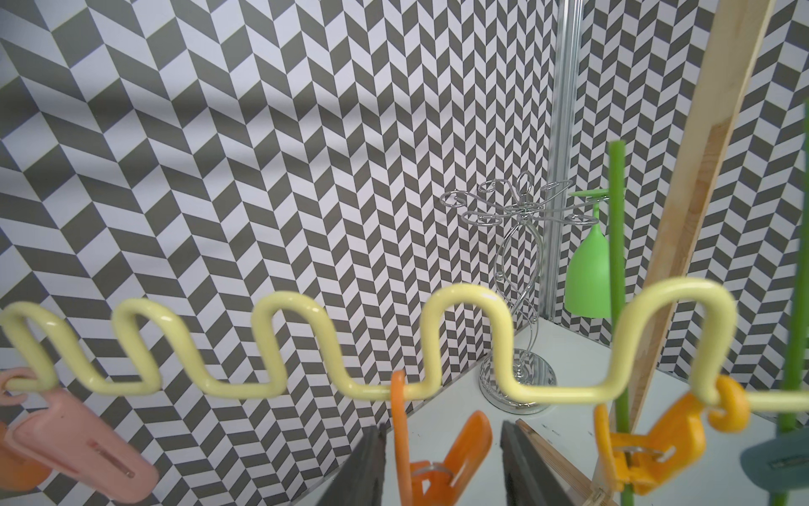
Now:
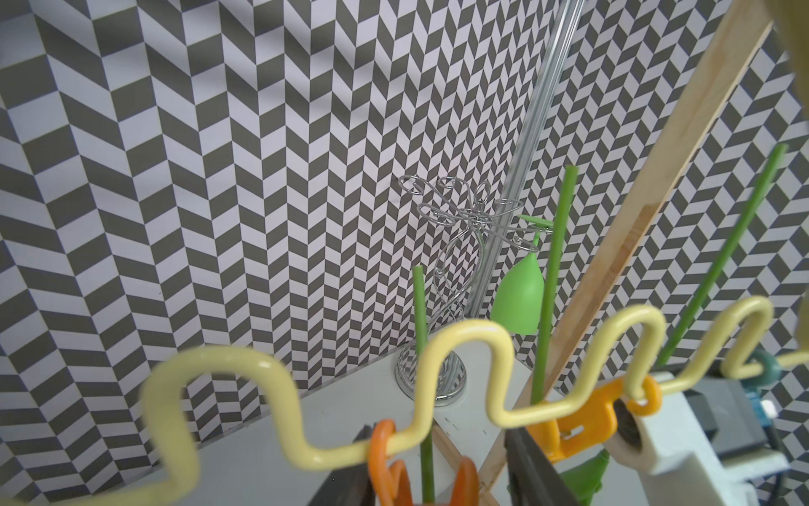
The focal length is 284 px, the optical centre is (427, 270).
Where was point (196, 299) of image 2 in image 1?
[295, 348]
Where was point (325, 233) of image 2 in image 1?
[386, 267]
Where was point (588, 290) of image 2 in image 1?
[668, 242]
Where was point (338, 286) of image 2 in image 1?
[408, 313]
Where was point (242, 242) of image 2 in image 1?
[320, 291]
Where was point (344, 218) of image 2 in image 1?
[399, 249]
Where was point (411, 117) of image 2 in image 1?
[438, 138]
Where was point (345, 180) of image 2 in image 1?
[393, 214]
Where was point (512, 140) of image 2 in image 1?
[545, 123]
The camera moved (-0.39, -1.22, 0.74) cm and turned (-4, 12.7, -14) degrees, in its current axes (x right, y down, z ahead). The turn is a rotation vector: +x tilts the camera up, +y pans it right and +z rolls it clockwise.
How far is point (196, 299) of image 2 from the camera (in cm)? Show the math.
In image 1: (295, 348)
Lens distortion: small
Without the rotation = (295, 348) rotated by (4, -12.7, 14) degrees = (196, 290)
Disparity in y = 290 - 299 = -9 px, too small to triangulate
Estimated depth: about 30.7 cm
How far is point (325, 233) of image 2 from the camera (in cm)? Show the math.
In image 1: (386, 267)
Lens distortion: small
Without the rotation = (386, 267) rotated by (4, -12.7, 14) degrees = (323, 228)
Disparity in y = 228 - 233 = -5 px, too small to triangulate
Estimated depth: about 37.8 cm
